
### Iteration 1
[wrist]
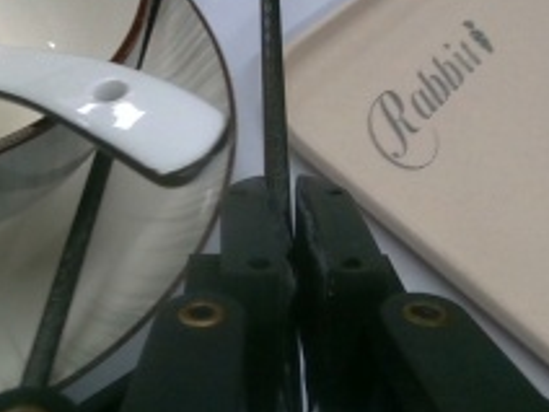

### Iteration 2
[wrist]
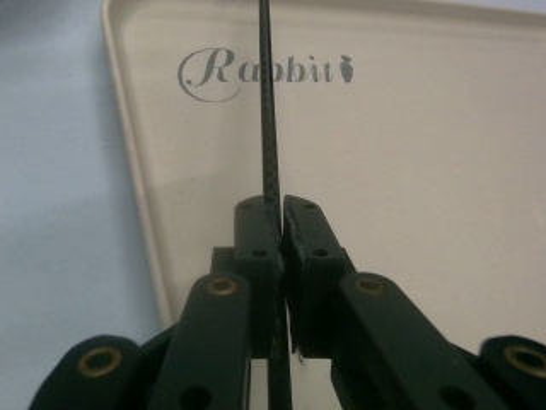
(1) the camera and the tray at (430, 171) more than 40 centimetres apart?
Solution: No.
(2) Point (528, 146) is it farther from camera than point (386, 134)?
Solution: Yes.
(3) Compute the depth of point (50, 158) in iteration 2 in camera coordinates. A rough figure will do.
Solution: 13 centimetres.
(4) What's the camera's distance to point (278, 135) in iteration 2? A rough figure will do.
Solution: 17 centimetres.
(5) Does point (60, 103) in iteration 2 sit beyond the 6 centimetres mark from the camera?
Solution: Yes.
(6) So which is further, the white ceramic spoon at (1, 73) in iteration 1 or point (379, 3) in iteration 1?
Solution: Point (379, 3) in iteration 1.
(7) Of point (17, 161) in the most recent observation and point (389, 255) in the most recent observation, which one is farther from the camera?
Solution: Point (389, 255) in the most recent observation.
